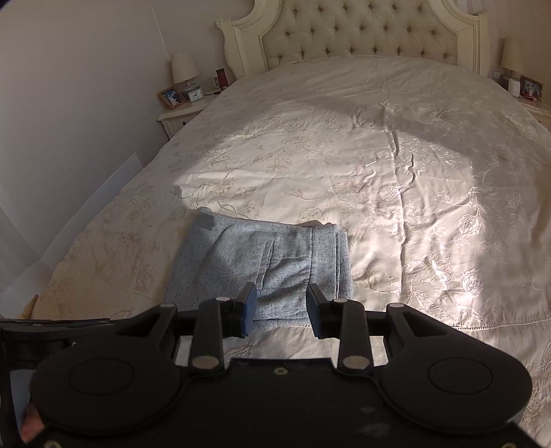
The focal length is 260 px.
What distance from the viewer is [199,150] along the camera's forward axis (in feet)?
2.92

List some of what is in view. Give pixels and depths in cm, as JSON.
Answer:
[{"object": "nightstand", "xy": [179, 114], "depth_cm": 168.7}, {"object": "tufted headboard", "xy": [362, 31], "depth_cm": 129.5}]

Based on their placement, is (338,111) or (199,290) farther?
(338,111)

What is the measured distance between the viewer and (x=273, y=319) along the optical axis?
15.00 inches

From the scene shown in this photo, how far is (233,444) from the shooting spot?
3.4 centimetres

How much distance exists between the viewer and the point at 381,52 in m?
1.37

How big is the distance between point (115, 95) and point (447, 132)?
1.93 meters

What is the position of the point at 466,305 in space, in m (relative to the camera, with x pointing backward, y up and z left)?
(-0.337, -0.131, -0.311)

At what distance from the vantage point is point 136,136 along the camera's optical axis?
5.215ft

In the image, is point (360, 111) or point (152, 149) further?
point (152, 149)

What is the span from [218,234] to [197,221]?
76mm

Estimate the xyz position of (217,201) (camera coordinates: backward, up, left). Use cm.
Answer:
(-63.7, 6.6, 16.5)

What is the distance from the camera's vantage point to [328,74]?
1.27 metres

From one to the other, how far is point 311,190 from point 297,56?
1.48 m

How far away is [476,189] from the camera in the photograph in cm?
49.6

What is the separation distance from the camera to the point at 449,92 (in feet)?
3.08

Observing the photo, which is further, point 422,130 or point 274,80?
point 274,80

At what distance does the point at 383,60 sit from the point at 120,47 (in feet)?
5.98
